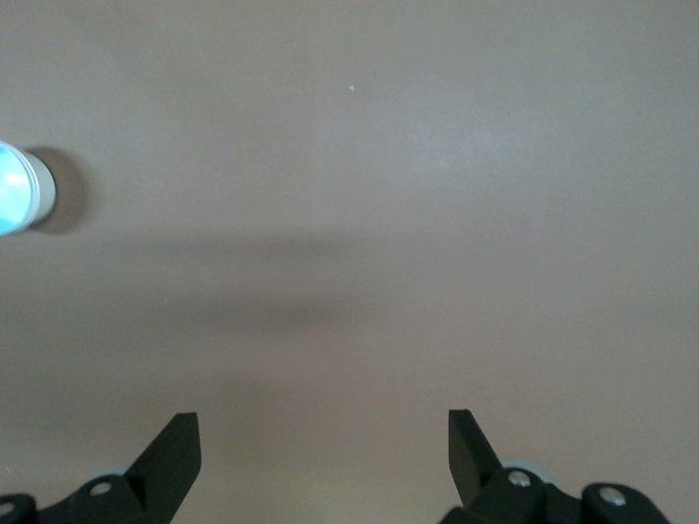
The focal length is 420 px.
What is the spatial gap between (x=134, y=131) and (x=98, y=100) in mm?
62

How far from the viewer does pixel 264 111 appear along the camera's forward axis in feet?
1.806

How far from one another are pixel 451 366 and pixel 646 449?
30.6cm

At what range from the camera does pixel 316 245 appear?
1.900ft

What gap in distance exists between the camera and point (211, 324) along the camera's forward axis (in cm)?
61.2

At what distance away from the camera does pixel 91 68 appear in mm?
555

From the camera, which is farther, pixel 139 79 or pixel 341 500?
pixel 341 500

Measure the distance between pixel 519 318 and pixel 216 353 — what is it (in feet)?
1.423

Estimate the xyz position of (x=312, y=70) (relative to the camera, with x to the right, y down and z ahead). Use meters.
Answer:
(-0.050, -0.247, 0.537)

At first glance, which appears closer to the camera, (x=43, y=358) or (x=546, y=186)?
(x=546, y=186)

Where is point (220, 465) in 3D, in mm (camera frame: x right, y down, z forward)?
(-206, 315, 655)

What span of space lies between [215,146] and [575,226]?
0.487 metres

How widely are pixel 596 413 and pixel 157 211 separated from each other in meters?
0.682

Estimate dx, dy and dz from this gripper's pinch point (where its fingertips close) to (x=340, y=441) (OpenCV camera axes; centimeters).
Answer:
(-0.7, 20.7, 46.8)

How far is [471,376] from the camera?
0.599 metres

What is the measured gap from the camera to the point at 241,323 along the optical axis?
608 mm

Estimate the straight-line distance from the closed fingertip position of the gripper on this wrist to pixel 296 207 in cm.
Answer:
43.4

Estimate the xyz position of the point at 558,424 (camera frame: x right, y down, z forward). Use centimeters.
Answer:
(29.7, 23.1, 60.3)

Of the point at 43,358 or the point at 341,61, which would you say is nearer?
the point at 341,61

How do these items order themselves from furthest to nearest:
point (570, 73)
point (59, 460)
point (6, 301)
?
point (59, 460) > point (6, 301) > point (570, 73)

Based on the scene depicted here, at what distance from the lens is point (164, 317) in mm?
615

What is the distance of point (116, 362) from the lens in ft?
2.080

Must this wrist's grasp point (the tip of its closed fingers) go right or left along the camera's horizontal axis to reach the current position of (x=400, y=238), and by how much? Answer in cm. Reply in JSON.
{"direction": "right", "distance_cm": 7.5}

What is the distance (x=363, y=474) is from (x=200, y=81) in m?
0.607

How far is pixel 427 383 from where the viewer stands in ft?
1.986

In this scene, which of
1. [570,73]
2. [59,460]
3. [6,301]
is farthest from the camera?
[59,460]

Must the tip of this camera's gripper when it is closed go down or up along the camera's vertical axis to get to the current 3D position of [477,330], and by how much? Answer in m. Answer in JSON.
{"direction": "down", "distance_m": 0.033}
